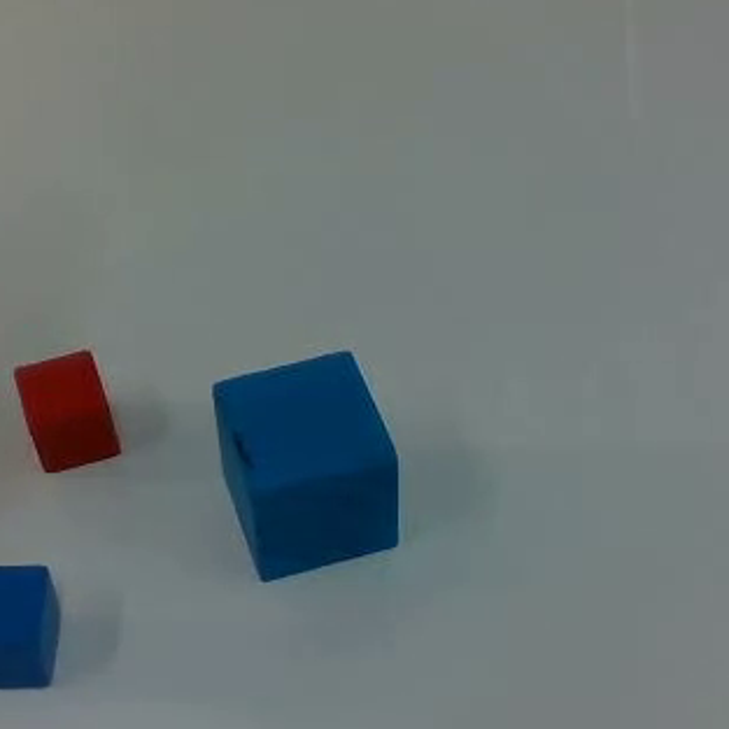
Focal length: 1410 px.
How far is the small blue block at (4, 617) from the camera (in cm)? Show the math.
True size ≈ 3.8 cm
Edge pixels: (4, 567), (4, 688)
Apparent size = 688 - 567 = 121 px
Distance = focal length · true size / apparent size = 1410 · 3.8 / 121 = 44.3 cm
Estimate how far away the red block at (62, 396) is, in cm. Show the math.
True size ≈ 3.9 cm
Edge pixels: (52, 360), (82, 465)
Apparent size = √((82 - 52)² + (465 - 360)²) = 109 px
Distance = focal length · true size / apparent size = 1410 · 3.9 / 109 = 50.4 cm
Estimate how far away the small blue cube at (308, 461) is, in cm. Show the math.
True size ≈ 6.6 cm
Edge pixels: (283, 367), (336, 560)
Apparent size = √((336 - 283)² + (560 - 367)²) = 200 px
Distance = focal length · true size / apparent size = 1410 · 6.6 / 200 = 46.5 cm
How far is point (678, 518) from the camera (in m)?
0.479
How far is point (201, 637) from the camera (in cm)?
46.0
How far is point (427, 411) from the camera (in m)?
0.518
